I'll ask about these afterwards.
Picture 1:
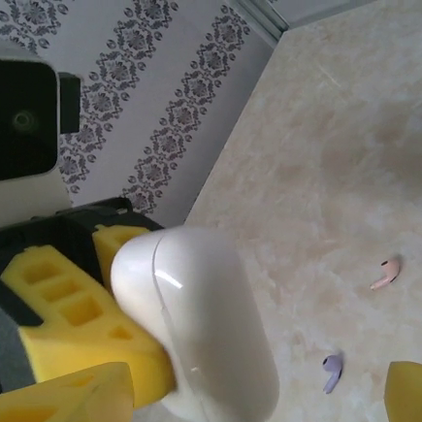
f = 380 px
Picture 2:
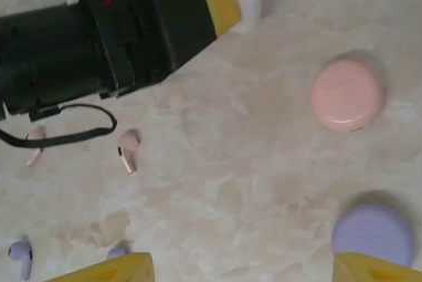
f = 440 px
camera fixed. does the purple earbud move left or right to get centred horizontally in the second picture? right
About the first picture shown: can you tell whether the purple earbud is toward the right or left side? right
